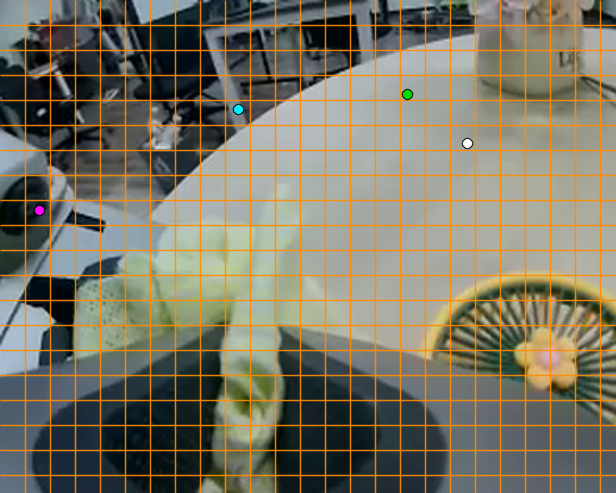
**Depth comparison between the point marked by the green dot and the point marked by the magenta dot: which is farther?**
the point marked by the green dot

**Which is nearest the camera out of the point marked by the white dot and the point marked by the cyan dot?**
the point marked by the white dot

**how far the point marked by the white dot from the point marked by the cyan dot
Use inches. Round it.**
64 inches

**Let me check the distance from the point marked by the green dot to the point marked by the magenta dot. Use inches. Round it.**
15 inches

